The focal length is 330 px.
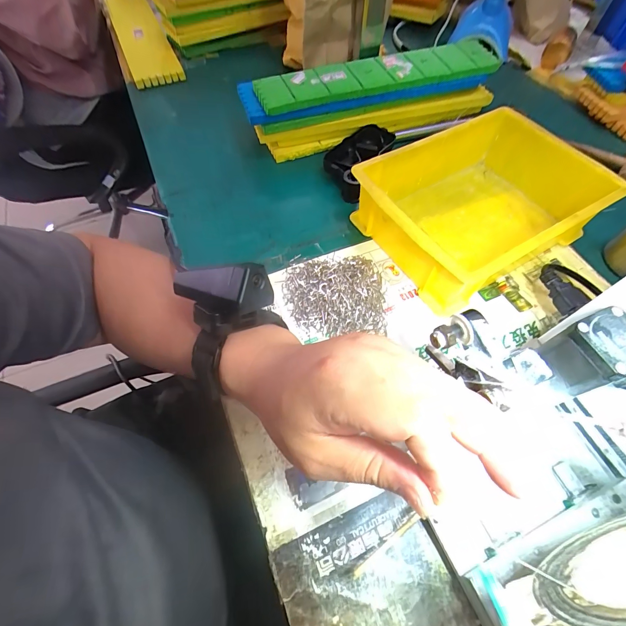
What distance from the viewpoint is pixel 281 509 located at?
25.5 centimetres

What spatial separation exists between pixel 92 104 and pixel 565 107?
1.030 metres

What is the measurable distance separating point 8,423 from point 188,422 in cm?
24.2

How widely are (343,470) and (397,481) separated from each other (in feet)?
0.085

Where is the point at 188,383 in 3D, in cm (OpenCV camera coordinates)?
(-18.5, 10.5, 48.5)

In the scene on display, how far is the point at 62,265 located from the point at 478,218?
0.438 metres

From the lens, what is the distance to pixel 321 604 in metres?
0.226

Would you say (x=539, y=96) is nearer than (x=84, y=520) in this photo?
No

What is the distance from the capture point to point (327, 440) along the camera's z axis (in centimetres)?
16.2

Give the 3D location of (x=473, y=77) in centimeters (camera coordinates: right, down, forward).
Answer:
(22.9, -33.6, 46.3)

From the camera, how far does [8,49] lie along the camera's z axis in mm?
732

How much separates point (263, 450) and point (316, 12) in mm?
545

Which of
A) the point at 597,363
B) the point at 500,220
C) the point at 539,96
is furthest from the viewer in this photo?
the point at 539,96

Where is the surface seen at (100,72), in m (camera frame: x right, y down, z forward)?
(-0.502, -0.567, 0.779)

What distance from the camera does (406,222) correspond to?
1.006 feet

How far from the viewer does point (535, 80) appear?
1.907ft

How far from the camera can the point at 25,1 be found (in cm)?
60.5

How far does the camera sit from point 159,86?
538 mm

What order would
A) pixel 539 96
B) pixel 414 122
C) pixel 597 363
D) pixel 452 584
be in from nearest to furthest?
pixel 597 363
pixel 452 584
pixel 414 122
pixel 539 96

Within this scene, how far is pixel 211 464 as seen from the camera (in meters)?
0.408

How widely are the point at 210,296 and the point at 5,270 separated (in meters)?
0.149

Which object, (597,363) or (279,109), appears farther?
(279,109)
